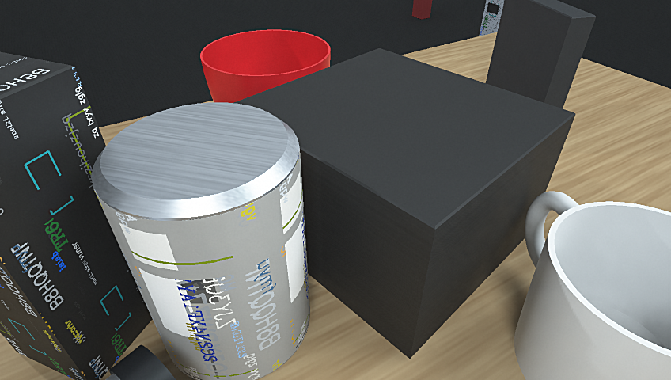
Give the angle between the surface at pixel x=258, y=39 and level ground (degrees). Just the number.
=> 88
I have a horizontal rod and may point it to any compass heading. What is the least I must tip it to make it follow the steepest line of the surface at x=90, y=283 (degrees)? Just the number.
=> 90
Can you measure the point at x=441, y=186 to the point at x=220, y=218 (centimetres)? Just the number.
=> 8.8
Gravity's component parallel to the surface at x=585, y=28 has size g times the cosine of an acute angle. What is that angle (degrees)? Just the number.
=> 0
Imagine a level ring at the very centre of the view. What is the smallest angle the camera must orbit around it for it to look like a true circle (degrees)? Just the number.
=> 52
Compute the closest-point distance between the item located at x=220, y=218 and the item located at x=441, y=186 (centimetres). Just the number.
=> 0.9
